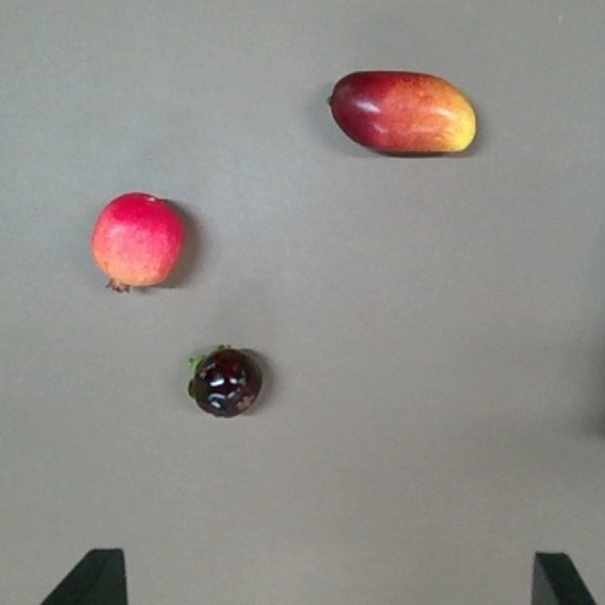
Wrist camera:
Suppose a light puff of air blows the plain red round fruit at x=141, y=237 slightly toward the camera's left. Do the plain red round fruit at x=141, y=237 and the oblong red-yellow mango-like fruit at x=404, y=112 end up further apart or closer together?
further apart

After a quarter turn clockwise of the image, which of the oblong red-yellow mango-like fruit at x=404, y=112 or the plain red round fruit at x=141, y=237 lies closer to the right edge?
the oblong red-yellow mango-like fruit

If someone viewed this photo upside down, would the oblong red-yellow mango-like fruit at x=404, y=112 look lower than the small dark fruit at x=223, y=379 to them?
yes

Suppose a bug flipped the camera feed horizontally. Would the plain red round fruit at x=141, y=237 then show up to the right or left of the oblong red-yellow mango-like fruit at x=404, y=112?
right

